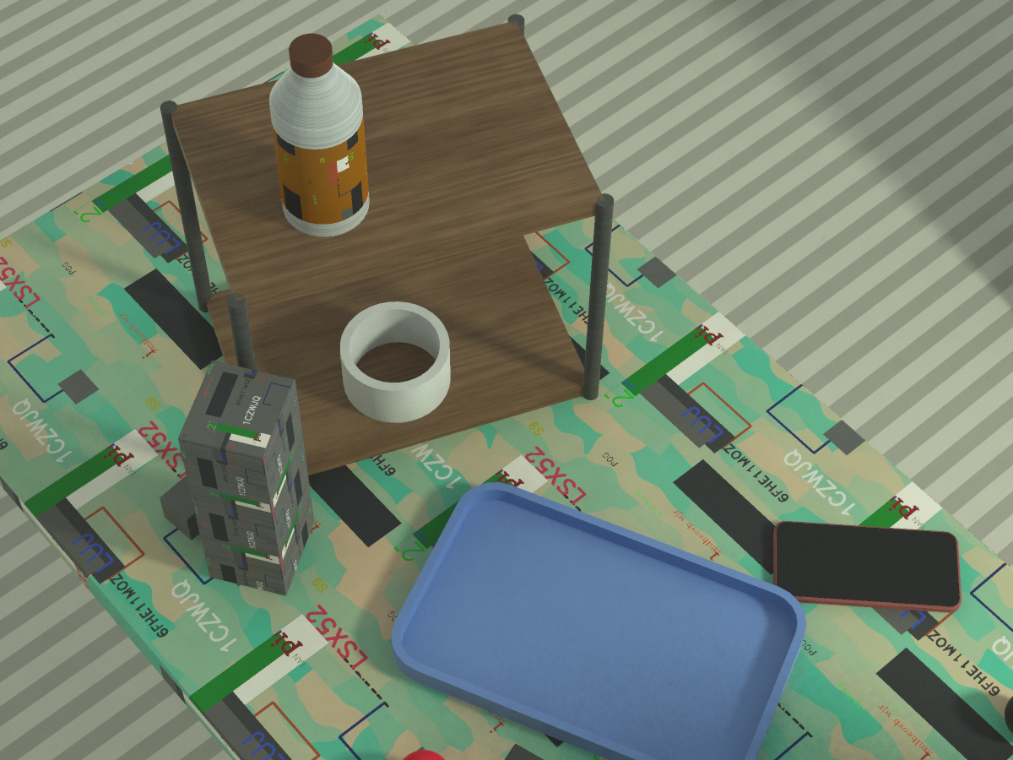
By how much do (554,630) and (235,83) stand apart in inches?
60.04

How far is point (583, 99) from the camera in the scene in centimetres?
293.6

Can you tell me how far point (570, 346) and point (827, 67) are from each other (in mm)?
1343

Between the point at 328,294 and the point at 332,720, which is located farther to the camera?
the point at 328,294

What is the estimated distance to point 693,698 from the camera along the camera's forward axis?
1.595m

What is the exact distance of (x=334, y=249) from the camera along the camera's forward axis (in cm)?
151.8

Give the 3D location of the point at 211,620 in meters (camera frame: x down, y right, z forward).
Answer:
(0.193, -0.237, 1.634)

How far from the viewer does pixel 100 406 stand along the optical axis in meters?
1.750

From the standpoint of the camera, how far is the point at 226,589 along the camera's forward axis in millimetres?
1650

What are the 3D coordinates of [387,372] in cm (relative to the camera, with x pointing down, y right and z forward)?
(-0.6, -10.3, 175.3)

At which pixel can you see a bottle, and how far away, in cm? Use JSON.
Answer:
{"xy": [319, 141], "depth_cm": 143.6}

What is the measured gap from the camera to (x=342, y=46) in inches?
78.45

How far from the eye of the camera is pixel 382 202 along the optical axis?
1.544 m

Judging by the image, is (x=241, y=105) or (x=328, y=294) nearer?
(x=241, y=105)

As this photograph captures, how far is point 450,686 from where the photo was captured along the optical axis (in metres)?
1.584

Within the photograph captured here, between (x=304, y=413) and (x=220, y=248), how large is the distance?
250 mm

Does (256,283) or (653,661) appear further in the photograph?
(653,661)

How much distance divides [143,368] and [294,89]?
435mm
